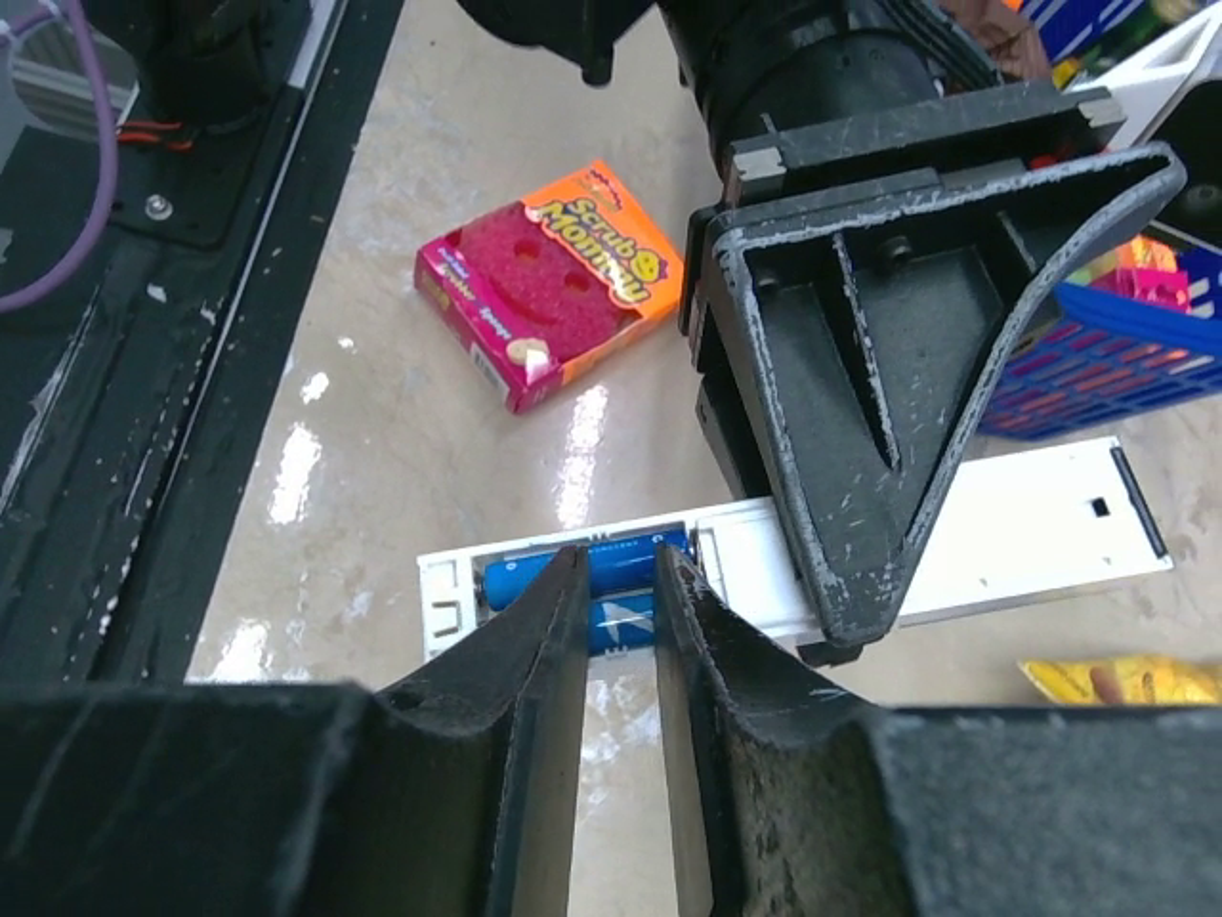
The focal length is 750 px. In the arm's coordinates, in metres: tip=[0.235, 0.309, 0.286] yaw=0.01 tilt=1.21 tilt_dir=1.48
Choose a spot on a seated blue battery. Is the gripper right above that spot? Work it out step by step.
Seated blue battery: pixel (621, 619)
Where the gripper would land: (619, 560)
Offset right in the picture ~ 0.001 m
Offset up in the picture ~ -0.012 m
Picture right, in the arm's axes = (cos(yaw), sin(yaw)) = (cos(0.01), sin(0.01)) = (1.000, 0.010)
Picture up, in the arm's axes = (-sin(yaw), cos(yaw)) = (-0.010, 1.000)
Move = offset right * picture right + offset up * picture up = 0.001 * (1.000, 0.010) + (-0.012) * (-0.010, 1.000) = (0.001, -0.012) m
New position = tip + move = (0.235, 0.309) + (0.001, -0.012) = (0.236, 0.297) m
Length of the move = sqrt(0.001**2 + (-0.012)**2) = 0.012 m
Lined up (within 0.02 m)? 0.012 < 0.02, so yes
